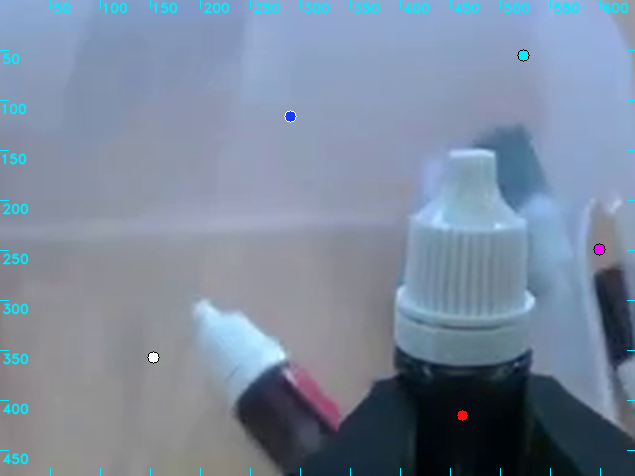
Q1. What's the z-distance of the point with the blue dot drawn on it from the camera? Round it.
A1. 23 centimeters

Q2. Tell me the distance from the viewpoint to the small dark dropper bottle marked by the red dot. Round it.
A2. 9 centimeters

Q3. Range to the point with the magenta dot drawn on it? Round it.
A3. 21 centimeters

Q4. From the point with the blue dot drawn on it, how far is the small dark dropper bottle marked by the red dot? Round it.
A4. 15 centimeters

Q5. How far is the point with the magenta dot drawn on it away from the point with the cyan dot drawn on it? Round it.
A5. 7 centimeters

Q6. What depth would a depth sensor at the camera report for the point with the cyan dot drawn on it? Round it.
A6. 24 centimeters

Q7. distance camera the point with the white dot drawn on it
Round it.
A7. 20 centimeters

